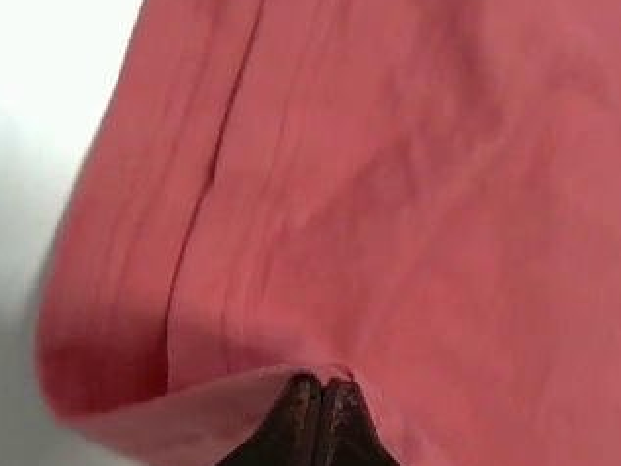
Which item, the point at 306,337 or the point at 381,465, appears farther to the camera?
the point at 306,337

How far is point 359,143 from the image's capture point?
0.738 ft

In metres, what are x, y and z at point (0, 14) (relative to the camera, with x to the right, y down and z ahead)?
(-0.071, -0.050, 0.185)

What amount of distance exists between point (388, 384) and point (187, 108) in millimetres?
101

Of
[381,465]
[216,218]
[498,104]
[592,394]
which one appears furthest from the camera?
[592,394]

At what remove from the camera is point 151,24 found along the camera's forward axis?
0.651 feet

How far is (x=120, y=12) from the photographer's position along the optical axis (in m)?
0.195

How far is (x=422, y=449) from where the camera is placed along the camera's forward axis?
238 mm

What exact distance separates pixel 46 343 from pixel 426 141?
0.120 metres

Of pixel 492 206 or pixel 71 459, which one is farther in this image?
pixel 492 206

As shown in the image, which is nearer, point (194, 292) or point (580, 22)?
point (194, 292)

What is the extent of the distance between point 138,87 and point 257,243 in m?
0.050

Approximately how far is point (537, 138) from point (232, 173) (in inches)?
3.93

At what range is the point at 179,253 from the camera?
0.205 m

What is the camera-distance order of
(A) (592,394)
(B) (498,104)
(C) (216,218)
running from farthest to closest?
(A) (592,394)
(B) (498,104)
(C) (216,218)

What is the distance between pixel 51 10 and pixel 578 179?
0.165m

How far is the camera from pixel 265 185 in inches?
8.37

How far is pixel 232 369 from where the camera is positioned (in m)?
0.211

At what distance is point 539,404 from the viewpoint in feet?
0.842

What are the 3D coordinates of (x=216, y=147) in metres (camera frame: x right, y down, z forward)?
(-0.025, -0.022, 0.209)

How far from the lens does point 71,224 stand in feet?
0.641

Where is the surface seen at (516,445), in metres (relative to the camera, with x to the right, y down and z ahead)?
(0.071, 0.073, 0.256)

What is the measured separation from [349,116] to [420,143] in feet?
0.077
